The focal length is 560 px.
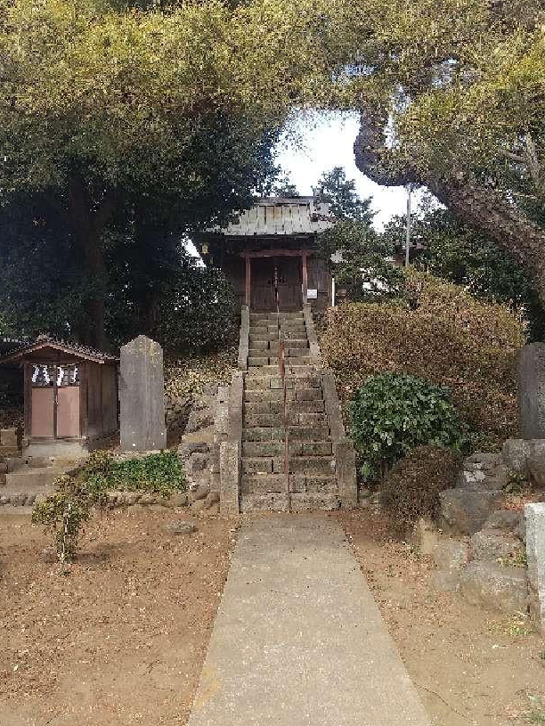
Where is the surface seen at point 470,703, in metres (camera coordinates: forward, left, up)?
(3.59, -1.26, -2.16)

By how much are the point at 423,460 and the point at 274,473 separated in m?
3.40

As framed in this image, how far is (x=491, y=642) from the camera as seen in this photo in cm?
446

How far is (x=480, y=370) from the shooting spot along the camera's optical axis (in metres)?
11.2

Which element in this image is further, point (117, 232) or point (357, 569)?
point (117, 232)

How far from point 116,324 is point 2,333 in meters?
3.53

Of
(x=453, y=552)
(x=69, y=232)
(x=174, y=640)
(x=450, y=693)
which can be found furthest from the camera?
(x=69, y=232)

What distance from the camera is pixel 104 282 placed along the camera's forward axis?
15.9 metres

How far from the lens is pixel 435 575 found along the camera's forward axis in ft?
18.9

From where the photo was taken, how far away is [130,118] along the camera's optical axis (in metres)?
10.4

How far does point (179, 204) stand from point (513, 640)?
44.9ft

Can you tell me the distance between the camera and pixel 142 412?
11259 millimetres

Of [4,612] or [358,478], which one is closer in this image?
[4,612]

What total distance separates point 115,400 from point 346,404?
5.88 metres

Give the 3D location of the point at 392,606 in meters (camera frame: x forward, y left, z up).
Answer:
(5.31, -1.13, -2.29)

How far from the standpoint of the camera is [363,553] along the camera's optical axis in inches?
275

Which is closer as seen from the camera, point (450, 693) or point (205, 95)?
point (450, 693)

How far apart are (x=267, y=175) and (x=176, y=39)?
869 cm

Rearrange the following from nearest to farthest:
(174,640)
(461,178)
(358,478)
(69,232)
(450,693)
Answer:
(450,693) → (174,640) → (461,178) → (358,478) → (69,232)

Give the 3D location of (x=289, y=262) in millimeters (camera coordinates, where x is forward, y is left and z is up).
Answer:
(22607, -699, 4053)

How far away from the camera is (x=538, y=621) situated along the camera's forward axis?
15.0ft

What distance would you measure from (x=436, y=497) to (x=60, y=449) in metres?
8.43

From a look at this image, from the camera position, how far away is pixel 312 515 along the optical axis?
355 inches
